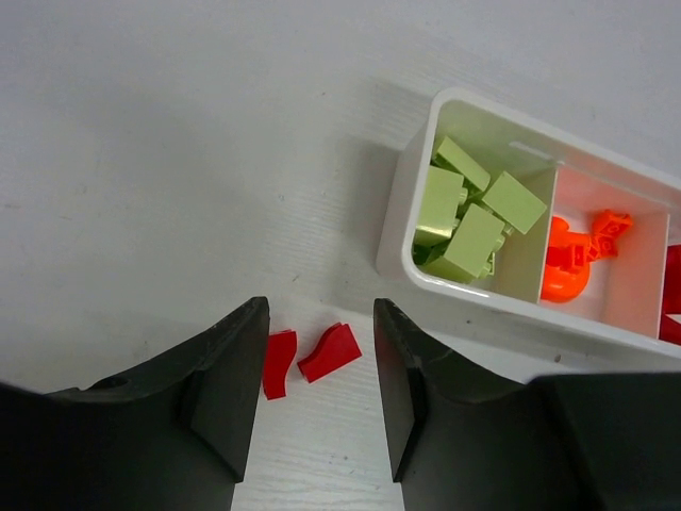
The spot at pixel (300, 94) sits 9.4in from the camera.
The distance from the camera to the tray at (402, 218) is 7.6in.
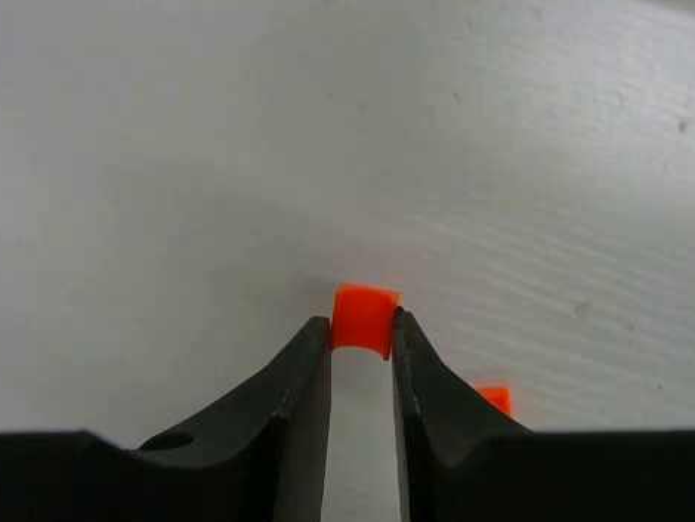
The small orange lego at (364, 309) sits 6.3in from the camera.
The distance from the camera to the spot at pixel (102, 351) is 7.8in.
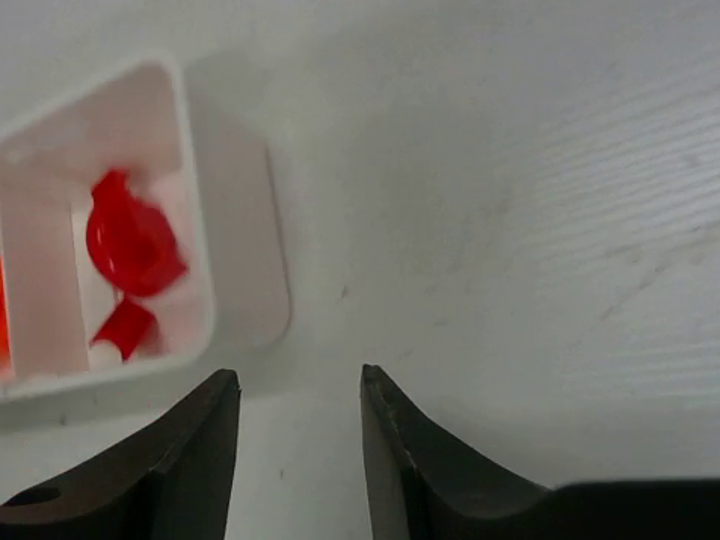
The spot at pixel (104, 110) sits 8.0in from the camera.
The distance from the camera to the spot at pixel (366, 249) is 8.4in.
